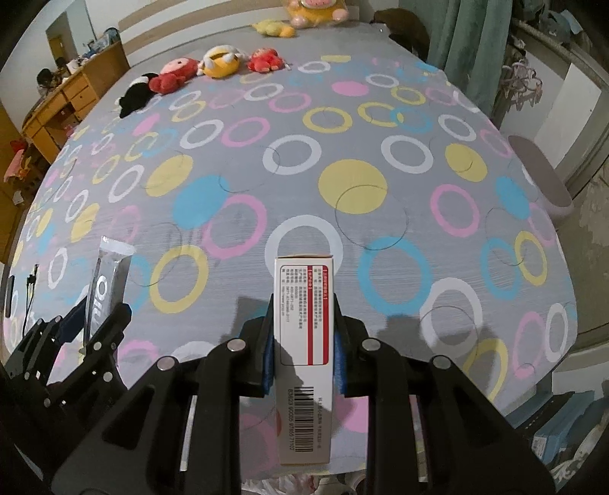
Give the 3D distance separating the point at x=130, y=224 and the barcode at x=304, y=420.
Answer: about 442 mm
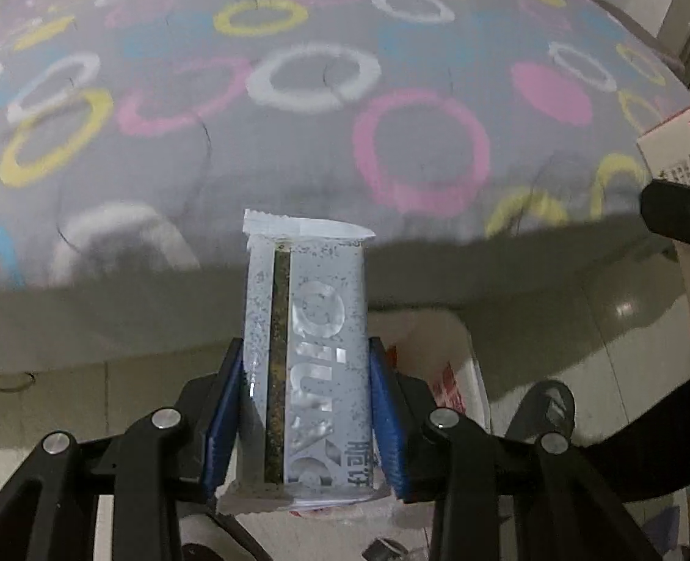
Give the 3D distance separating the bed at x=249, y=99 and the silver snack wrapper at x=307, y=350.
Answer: about 201 mm
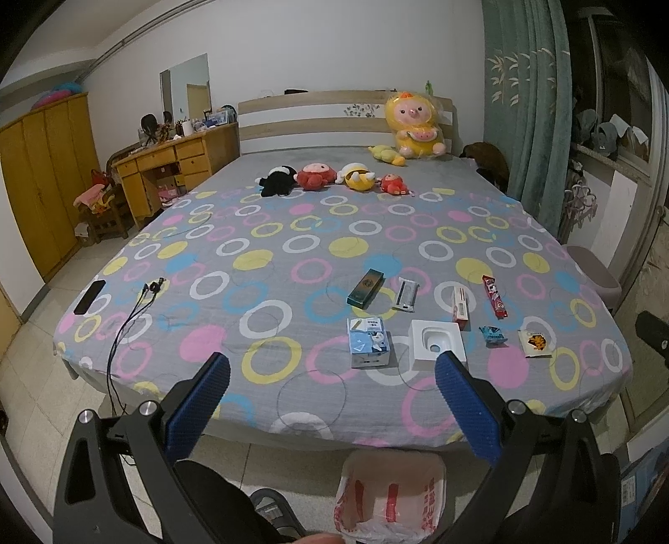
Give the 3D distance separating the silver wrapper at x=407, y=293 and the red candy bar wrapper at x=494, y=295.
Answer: about 213 mm
